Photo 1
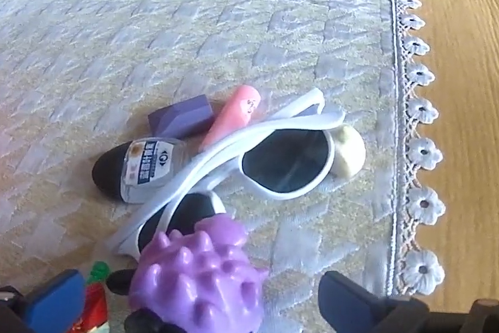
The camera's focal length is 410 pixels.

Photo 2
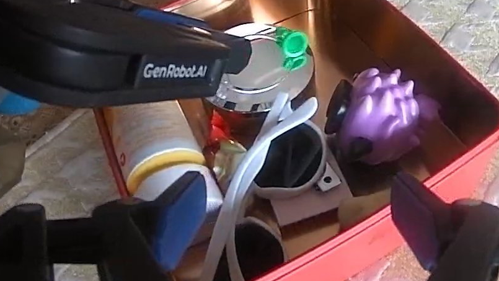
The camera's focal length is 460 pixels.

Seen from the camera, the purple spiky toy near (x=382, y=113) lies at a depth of 9.1 in.
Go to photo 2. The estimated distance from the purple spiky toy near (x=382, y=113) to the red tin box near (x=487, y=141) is 2.2 in.
